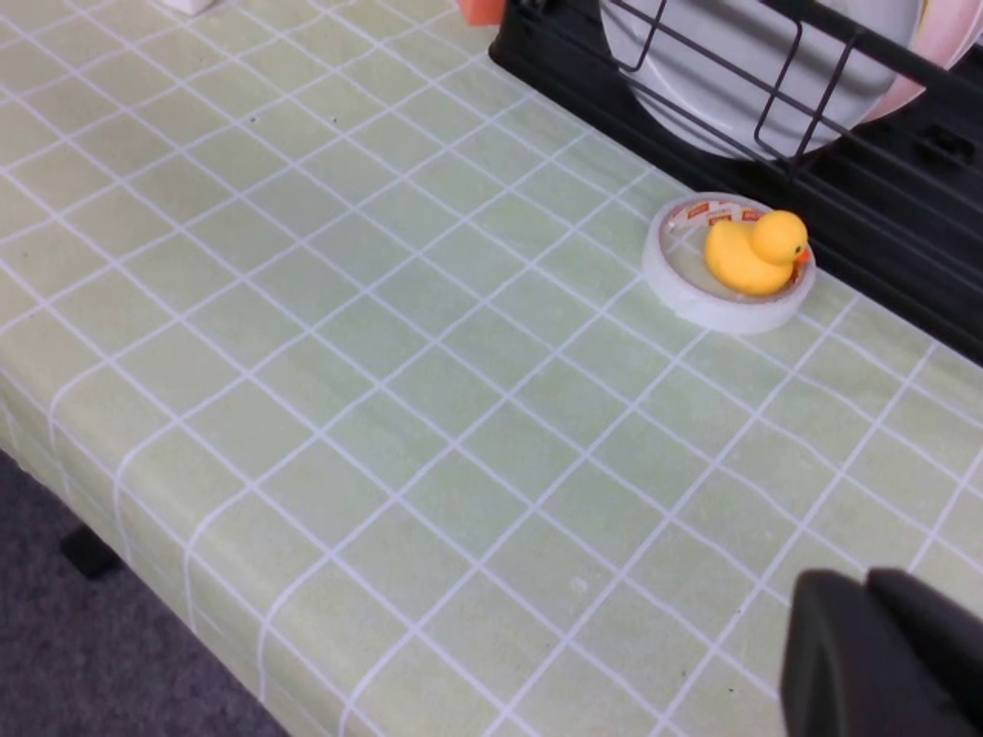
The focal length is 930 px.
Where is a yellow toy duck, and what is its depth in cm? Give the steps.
Position in the image: (753, 257)
Edge pixels: (751, 223), (765, 295)
Size in the image = sqrt((765 - 751)^2 + (295 - 223)^2) = 73 px
Actual size: about 4.2 cm
Depth = focal length * actual size / size in the image = 930 * 4.2 / 73 = 53.5 cm
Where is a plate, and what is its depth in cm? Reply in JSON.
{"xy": [742, 31], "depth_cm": 53.2}
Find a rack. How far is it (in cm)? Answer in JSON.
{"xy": [888, 198], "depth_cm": 54.8}
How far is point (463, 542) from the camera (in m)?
0.41
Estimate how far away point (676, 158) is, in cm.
56.8
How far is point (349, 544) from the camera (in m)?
0.40
